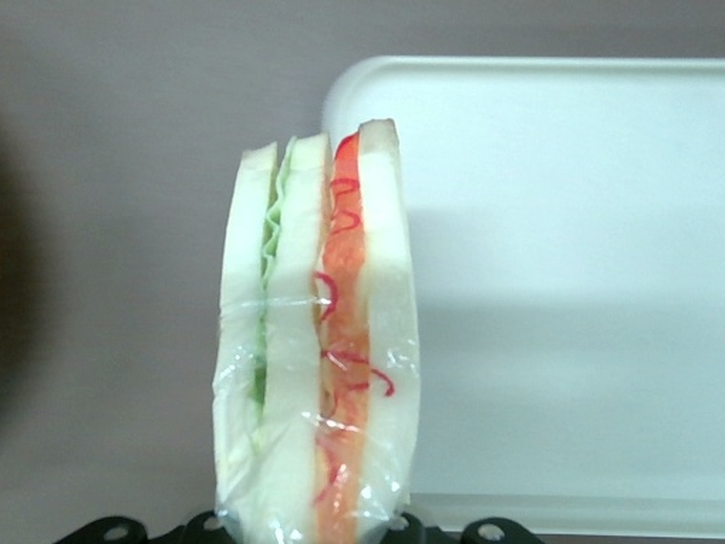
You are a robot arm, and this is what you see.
[request] How far off is the spot at pixel (425, 176) from whoever took this picture?
[reply] 30.3 centimeters.
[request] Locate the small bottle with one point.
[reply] I can't spot any small bottle.
